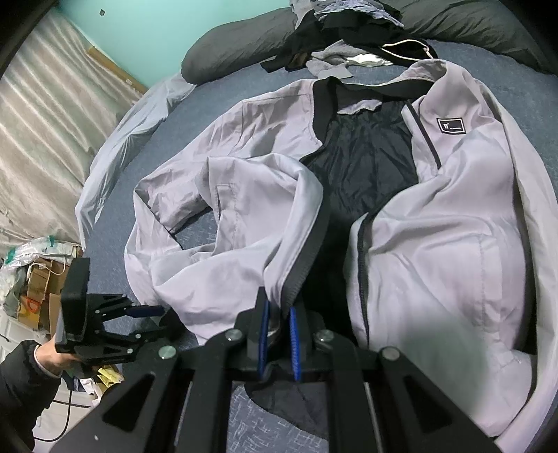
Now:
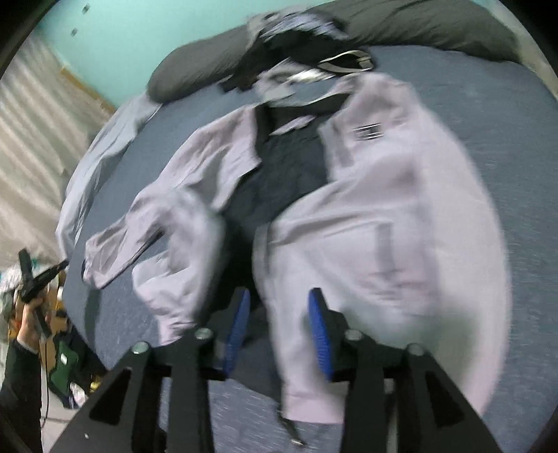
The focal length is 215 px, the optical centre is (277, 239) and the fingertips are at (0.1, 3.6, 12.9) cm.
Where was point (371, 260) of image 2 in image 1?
[478, 282]
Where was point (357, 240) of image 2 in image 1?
[464, 255]
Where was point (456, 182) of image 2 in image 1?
[544, 197]
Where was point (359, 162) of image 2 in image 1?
[450, 159]
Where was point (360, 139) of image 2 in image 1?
[446, 133]
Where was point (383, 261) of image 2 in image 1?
[490, 285]
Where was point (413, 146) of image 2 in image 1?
[506, 150]
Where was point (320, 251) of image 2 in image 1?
[423, 265]
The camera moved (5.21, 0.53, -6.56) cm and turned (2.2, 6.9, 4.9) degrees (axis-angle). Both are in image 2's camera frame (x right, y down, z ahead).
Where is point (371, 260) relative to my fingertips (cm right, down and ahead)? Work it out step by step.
In image 1: (478, 282)
Lens distortion: too large to triangulate
Estimated depth ≈ 18.2 cm
Right of the camera ≈ 8.5 cm
Down from the camera ≈ 2.0 cm
From the fingertips = (right, down, depth) − fingertips = (8.5, 2.0, 18.2) − (0.1, 3.6, 12.9) = (8.4, -1.6, 5.3) cm
Would closing now pinch that exact spot? no
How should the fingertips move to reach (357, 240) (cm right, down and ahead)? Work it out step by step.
In image 1: (464, 255)
Lens distortion: too large to triangulate
Estimated depth ≈ 19.4 cm
Right of the camera ≈ 7.6 cm
Down from the camera ≈ 0.1 cm
From the fingertips = (right, down, depth) − fingertips = (7.6, 0.1, 19.4) − (0.1, 3.6, 12.9) = (7.5, -3.5, 6.5) cm
Would closing now pinch that exact spot? no
